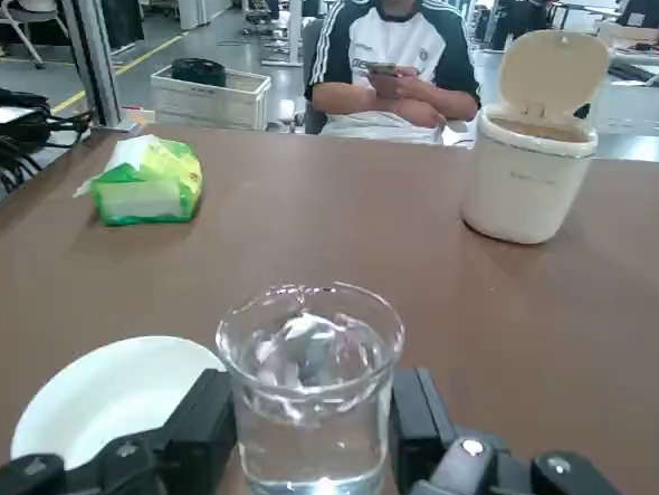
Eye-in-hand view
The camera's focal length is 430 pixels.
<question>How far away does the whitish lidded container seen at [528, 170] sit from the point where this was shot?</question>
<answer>From the lens, the whitish lidded container seen at [528, 170] is about 46.3 cm away.</answer>
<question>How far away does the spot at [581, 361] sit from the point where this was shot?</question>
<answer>From the lens, the spot at [581, 361] is about 37.4 cm away.</answer>
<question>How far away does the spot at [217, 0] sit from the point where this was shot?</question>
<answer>From the lens, the spot at [217, 0] is about 653.8 cm away.</answer>
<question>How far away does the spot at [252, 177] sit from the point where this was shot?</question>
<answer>From the lens, the spot at [252, 177] is about 63.3 cm away.</answer>
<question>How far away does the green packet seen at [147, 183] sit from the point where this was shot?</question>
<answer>From the lens, the green packet seen at [147, 183] is about 48.7 cm away.</answer>
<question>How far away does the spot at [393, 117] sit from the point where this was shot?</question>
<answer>From the lens, the spot at [393, 117] is about 121.0 cm away.</answer>
